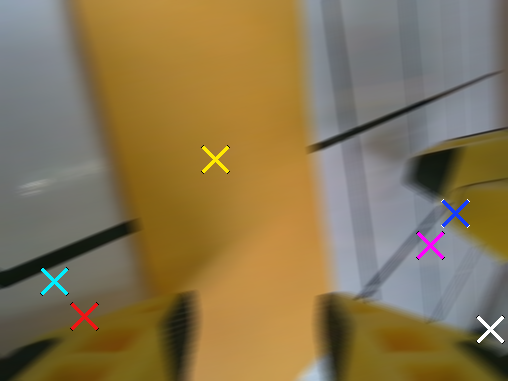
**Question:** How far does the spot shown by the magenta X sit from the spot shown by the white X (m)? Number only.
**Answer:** 0.30

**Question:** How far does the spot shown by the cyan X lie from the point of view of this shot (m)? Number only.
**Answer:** 0.08

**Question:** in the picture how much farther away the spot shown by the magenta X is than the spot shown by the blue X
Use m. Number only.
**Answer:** 0.16

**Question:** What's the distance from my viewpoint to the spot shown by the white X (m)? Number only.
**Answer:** 0.45

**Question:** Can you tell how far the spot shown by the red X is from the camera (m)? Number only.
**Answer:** 0.09

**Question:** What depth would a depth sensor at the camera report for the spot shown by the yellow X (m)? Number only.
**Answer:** 0.11

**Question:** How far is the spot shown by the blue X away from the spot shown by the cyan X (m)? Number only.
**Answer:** 0.13

